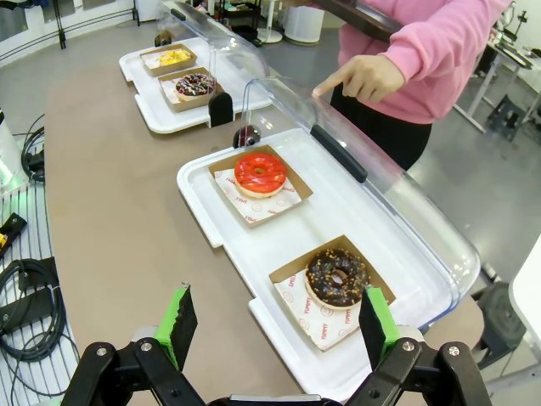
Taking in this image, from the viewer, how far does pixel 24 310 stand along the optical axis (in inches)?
18.26

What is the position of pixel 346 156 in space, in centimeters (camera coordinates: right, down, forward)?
(8.4, -5.1, 32.8)

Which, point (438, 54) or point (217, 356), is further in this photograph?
point (438, 54)

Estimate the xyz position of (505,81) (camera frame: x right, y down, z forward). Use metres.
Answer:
(4.024, -2.118, 3.873)

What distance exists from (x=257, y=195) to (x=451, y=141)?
8.116 feet

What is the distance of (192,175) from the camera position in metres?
0.534

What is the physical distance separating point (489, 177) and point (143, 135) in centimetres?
259.9

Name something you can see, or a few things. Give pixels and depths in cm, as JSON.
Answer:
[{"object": "red donut", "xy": [260, 173], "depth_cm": 52.5}, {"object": "chocolate donut", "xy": [337, 278], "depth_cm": 42.5}]

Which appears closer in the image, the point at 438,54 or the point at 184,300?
the point at 184,300

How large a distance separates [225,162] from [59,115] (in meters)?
0.501

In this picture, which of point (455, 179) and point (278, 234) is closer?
point (278, 234)

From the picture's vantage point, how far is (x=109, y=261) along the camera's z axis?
433 millimetres

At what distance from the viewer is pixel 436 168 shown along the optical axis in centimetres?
207.1

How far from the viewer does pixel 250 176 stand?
0.521 metres

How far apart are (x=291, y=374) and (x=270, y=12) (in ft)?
11.276

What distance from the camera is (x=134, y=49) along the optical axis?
2651 millimetres

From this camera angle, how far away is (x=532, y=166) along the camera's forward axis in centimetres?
237.8

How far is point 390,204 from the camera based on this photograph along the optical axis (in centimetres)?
31.2
